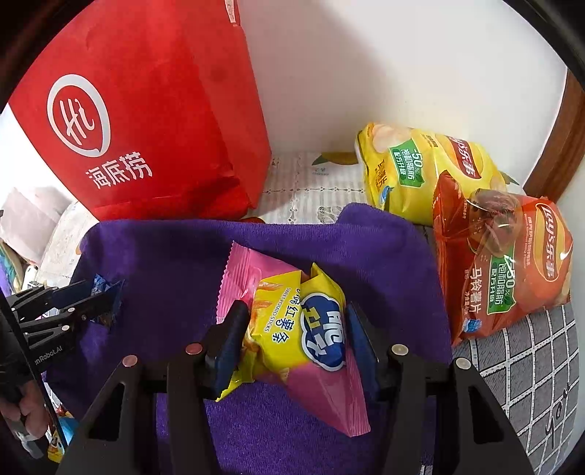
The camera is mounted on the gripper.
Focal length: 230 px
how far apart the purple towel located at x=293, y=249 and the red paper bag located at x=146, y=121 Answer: 5.2 in
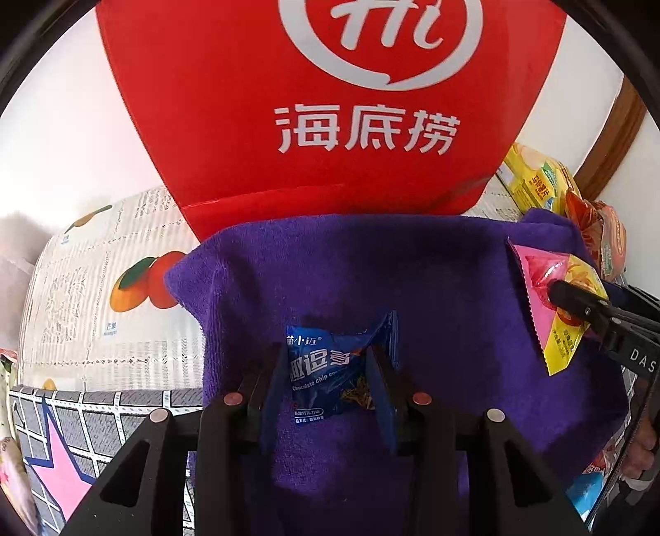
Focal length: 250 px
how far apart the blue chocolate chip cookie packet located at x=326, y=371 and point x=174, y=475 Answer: 3.1 in
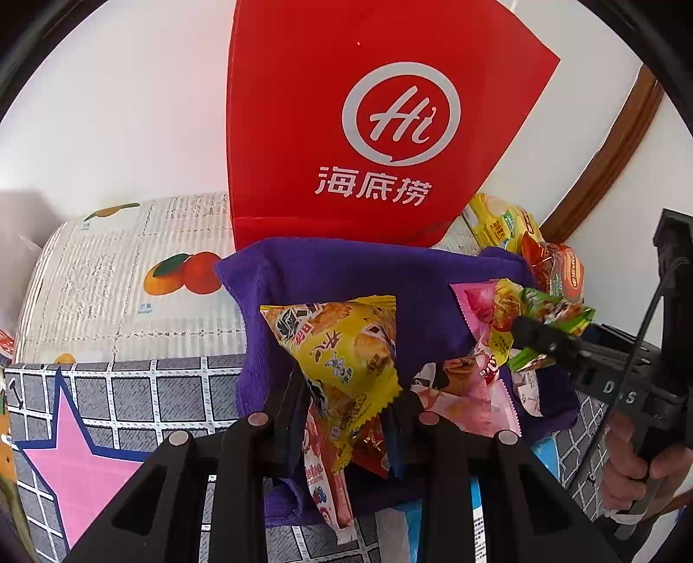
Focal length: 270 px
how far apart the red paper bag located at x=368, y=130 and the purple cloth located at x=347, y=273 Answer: 4.8 in
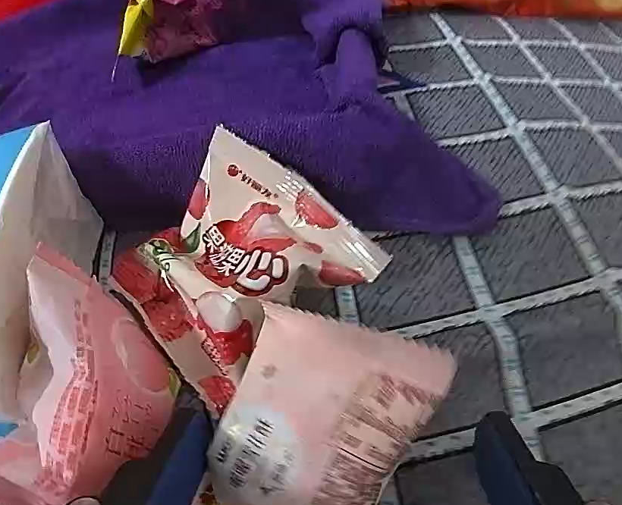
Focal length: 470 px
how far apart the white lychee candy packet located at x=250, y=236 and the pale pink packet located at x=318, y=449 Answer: 2.6 in
